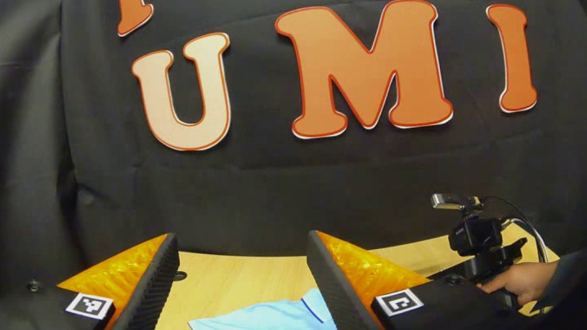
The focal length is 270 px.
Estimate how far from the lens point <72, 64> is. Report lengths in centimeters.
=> about 53.4 centimeters
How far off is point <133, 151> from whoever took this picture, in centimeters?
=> about 67.4 centimeters
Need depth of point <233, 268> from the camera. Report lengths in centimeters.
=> about 65.5 centimeters
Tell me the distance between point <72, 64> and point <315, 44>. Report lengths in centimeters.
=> about 73.6 centimeters
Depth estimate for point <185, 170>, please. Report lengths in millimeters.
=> about 668 millimeters
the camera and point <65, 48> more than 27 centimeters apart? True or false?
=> true
